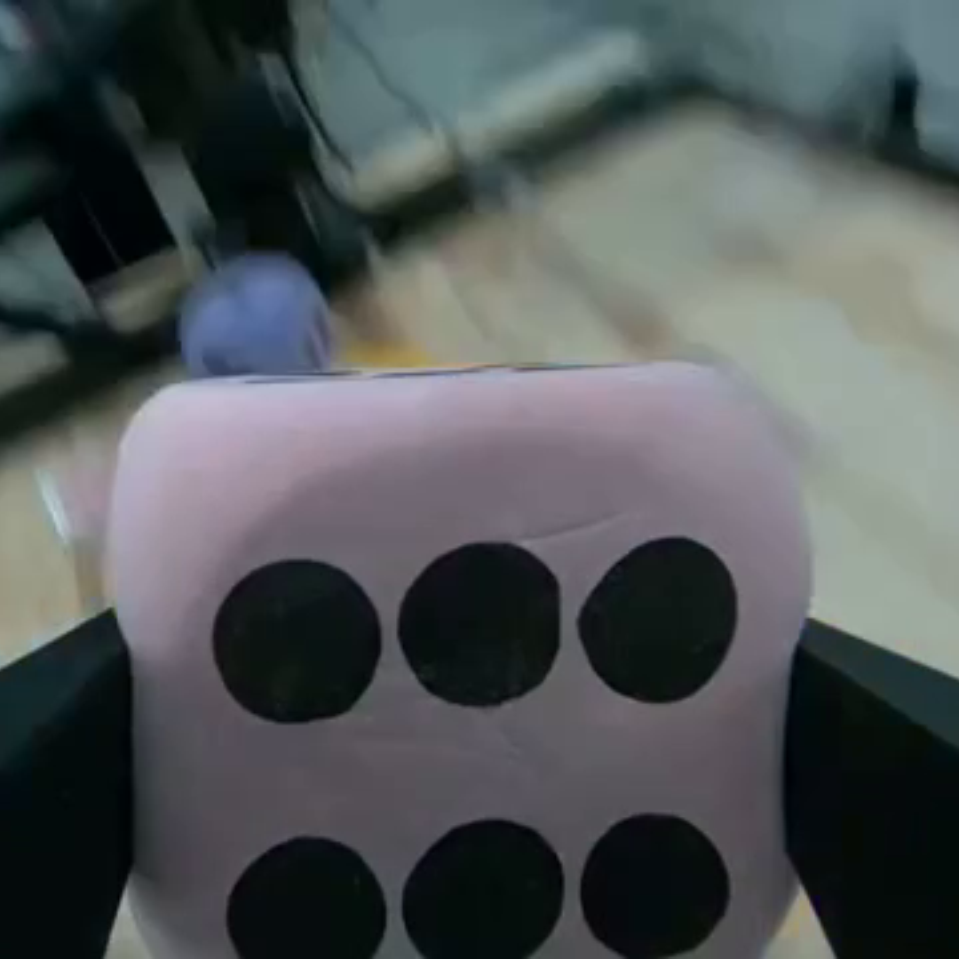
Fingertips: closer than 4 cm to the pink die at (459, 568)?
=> yes
